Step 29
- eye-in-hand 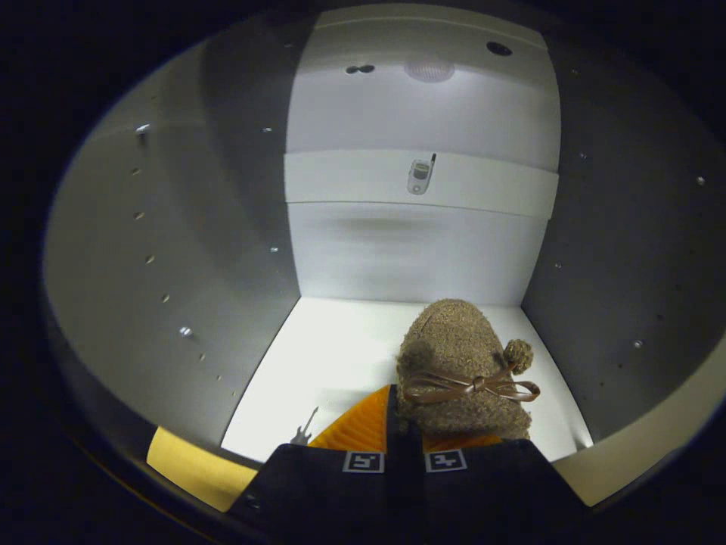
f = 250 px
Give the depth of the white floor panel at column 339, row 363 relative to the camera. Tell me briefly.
Maybe 24.1 centimetres.
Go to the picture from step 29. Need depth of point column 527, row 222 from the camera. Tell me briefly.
Roughly 25.0 centimetres.
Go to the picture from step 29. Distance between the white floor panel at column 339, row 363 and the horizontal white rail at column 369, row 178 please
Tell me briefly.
I'd say 23.2 centimetres.
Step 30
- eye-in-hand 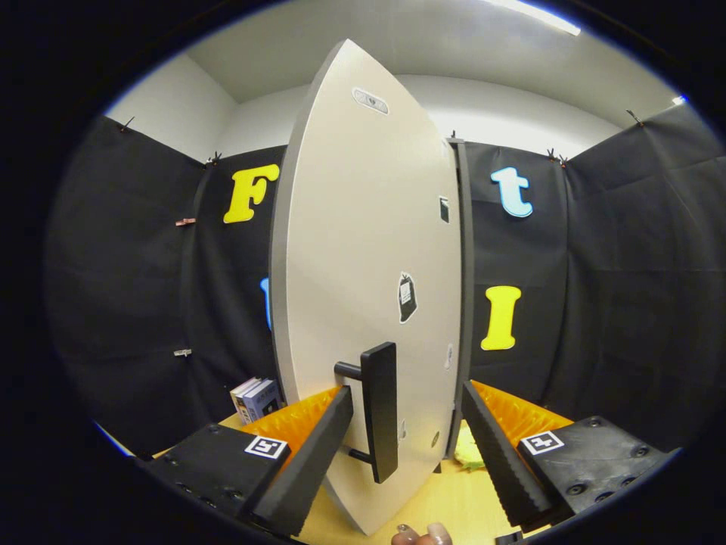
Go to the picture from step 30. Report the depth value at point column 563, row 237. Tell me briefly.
That's 83.0 centimetres.
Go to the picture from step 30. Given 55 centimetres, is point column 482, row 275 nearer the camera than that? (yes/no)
no
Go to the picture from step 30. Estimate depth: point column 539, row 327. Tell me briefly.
85.4 centimetres from the camera.
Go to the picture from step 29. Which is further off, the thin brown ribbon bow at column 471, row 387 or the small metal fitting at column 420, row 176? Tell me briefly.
The small metal fitting is the farther one.
